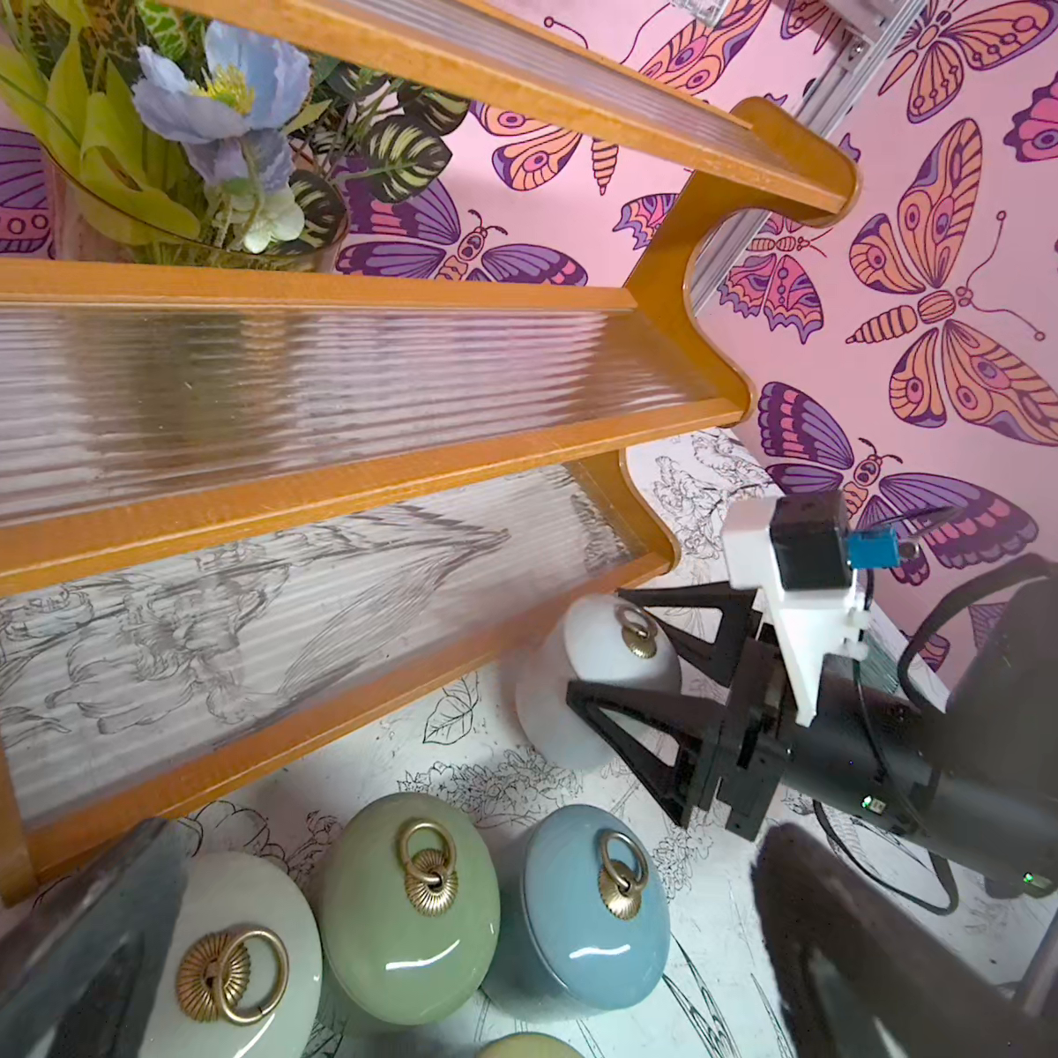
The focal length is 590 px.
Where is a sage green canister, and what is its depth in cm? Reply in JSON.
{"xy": [409, 894], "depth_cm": 22.3}
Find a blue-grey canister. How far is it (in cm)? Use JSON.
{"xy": [585, 920], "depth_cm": 24.7}
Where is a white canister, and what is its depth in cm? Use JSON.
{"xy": [609, 644], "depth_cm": 32.4}
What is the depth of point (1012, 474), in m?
0.606
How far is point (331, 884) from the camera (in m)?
0.227
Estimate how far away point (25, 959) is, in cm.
6.5
